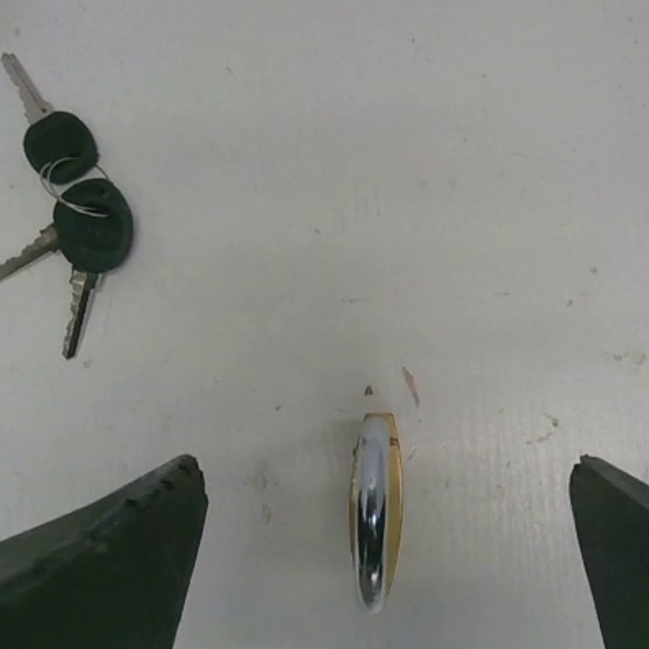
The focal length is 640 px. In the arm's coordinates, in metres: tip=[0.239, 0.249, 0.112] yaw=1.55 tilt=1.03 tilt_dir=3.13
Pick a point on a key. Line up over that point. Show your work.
Key: pixel (56, 143)
Spot straight below the gripper: (395, 481)
Error right in the image: about -0.136 m
Error up in the image: about 0.132 m
Image right, in the arm's axes = (cos(yaw), sin(yaw)) = (cos(1.55), sin(1.55)) = (0.021, 1.000)
Image up, in the arm's axes = (-sin(yaw), cos(yaw)) = (-1.000, 0.021)
Move = error right * image right + error up * image up = -0.136 * (0.021, 1.000) + 0.132 * (-1.000, 0.021) = (-0.135, -0.133) m
Target = tip + move = (0.239, 0.249) + (-0.135, -0.133) = (0.104, 0.116) m
Distance to move = sqrt((-0.135)^2 + (-0.133)^2) = 0.190 m
Lined up before the move (within 0.02 m)? 0.190 >= 0.02, so no
